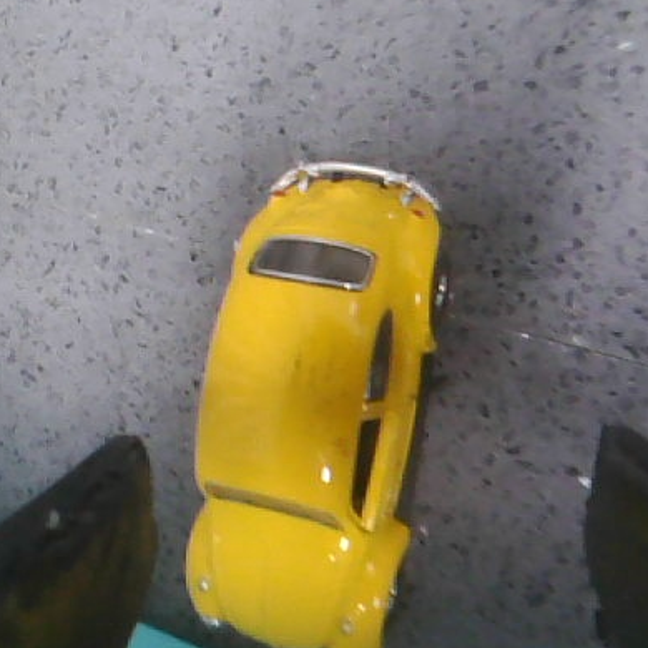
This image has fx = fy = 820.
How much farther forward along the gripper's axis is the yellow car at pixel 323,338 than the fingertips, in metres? 0.053
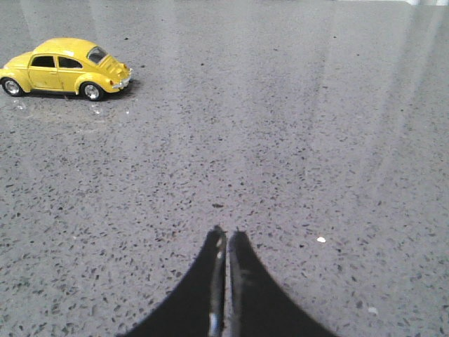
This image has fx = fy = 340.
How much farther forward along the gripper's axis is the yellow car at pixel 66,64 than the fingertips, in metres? 0.192
